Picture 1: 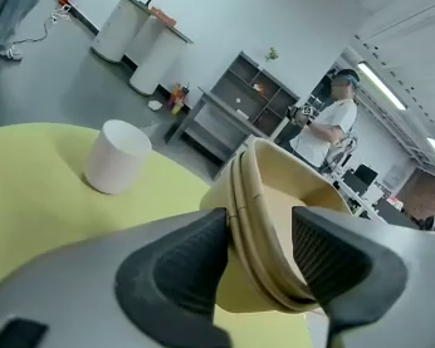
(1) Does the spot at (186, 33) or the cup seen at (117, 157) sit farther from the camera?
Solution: The spot at (186, 33)
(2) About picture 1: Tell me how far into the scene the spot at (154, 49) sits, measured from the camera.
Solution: Approximately 1.54 m
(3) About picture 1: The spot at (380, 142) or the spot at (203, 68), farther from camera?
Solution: The spot at (380, 142)
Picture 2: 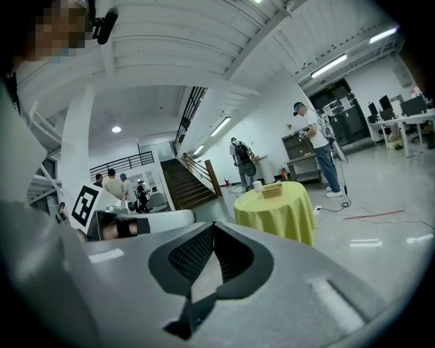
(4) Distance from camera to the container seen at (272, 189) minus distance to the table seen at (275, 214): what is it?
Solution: Approximately 0.13 m
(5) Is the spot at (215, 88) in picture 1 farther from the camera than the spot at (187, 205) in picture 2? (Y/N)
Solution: N
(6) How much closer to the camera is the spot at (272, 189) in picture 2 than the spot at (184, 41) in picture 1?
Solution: 0.89 m
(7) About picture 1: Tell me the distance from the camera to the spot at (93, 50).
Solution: Approximately 1.66 m
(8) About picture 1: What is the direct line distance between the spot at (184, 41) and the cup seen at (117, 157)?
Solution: Approximately 1.77 m
